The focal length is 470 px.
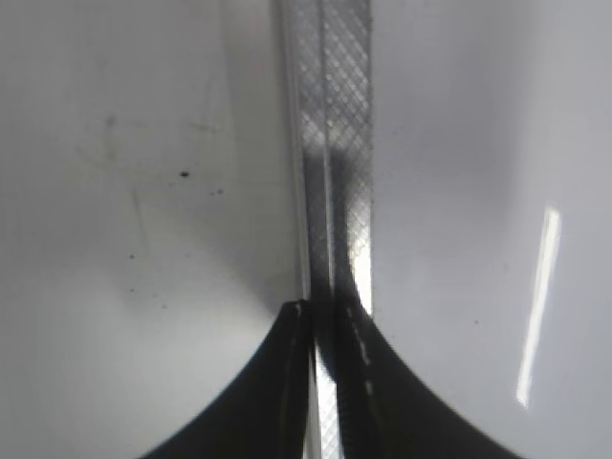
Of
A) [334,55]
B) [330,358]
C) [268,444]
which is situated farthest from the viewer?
[330,358]

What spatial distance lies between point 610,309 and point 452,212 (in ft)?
0.202

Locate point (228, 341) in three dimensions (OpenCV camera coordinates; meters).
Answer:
(-0.021, 0.034, 0.126)

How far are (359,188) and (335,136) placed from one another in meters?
0.013

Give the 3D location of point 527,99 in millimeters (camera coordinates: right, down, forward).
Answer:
(51, -26, 110)

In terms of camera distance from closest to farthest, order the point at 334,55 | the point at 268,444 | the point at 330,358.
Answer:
the point at 268,444 < the point at 334,55 < the point at 330,358

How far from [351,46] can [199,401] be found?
0.102m

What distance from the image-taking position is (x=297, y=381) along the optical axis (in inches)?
3.51

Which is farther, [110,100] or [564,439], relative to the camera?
[564,439]

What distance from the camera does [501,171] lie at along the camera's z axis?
116 millimetres

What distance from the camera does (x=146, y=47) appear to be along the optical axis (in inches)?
3.80

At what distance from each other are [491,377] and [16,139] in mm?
138

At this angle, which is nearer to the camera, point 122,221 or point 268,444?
point 268,444

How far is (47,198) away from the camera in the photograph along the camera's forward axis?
0.346 feet

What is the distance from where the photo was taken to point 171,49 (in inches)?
3.81

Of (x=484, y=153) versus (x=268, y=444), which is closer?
(x=268, y=444)

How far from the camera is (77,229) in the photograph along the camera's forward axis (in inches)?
4.28

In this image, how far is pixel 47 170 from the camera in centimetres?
10.3

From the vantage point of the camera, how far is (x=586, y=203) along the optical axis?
123mm

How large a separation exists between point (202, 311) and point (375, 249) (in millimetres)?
47

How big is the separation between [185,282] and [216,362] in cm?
2.7

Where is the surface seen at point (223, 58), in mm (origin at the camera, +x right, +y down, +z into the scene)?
(-17, -32, 98)

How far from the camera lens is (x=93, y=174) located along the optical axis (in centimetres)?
10.4
